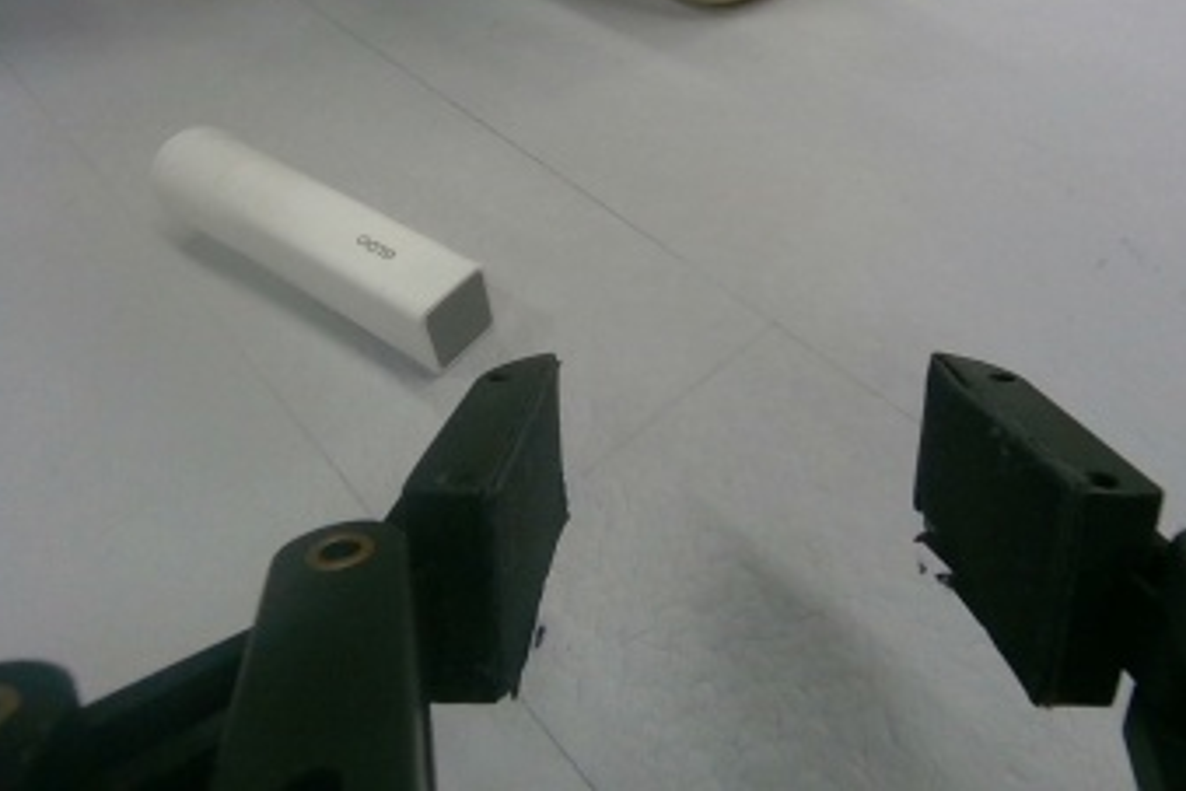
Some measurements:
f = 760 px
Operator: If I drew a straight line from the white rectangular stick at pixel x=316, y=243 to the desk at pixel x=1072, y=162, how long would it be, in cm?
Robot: 20
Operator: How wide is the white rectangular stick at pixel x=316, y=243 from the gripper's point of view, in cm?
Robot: 2
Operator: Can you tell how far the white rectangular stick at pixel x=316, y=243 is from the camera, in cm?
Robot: 16
